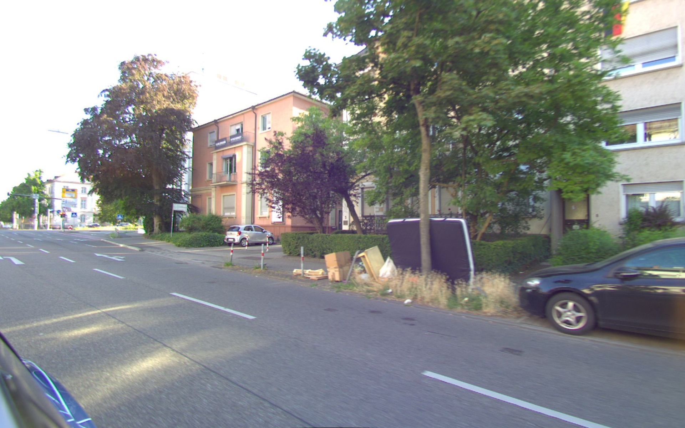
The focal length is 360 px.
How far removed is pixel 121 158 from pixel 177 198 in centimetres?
693

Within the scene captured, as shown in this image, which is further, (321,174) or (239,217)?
(239,217)

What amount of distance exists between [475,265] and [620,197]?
981cm

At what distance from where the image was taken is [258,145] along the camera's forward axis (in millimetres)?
30267

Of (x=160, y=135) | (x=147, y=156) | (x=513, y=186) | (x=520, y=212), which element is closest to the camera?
(x=513, y=186)

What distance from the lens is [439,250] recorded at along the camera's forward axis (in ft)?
26.4

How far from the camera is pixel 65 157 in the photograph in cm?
3121

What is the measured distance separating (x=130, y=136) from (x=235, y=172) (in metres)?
11.7

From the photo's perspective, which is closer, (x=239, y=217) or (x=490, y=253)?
(x=490, y=253)

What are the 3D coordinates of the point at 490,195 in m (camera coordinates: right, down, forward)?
(4.39, -0.48, 10.16)

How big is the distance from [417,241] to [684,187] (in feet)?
36.8

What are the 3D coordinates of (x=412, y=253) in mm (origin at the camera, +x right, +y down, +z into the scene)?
(1806, 955, 8560)

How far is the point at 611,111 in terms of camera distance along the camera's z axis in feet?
27.1

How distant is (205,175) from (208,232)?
10.1 m

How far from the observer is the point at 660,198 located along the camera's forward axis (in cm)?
1316

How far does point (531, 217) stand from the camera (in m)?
14.1

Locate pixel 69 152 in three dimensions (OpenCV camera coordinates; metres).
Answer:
(-24.40, -5.35, 32.40)

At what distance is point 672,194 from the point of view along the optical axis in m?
13.0

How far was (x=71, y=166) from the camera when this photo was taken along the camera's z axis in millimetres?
32250

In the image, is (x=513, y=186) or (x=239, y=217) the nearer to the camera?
(x=513, y=186)

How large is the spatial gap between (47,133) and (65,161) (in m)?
7.12

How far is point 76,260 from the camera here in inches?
592

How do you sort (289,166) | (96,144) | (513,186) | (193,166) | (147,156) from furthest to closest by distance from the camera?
(193,166) > (147,156) > (96,144) > (289,166) > (513,186)
